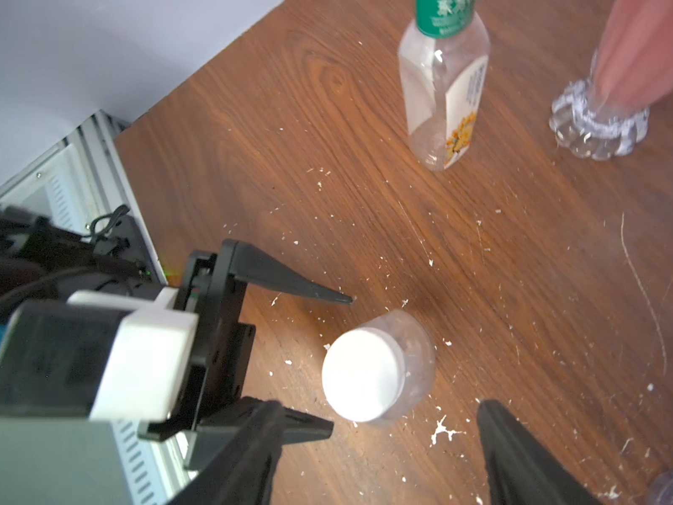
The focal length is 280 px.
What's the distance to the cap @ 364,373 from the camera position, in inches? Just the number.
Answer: 5.5
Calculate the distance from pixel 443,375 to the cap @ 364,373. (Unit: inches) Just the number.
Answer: 6.8
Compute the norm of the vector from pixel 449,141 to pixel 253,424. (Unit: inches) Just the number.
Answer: 10.7
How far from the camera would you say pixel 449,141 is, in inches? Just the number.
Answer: 10.5
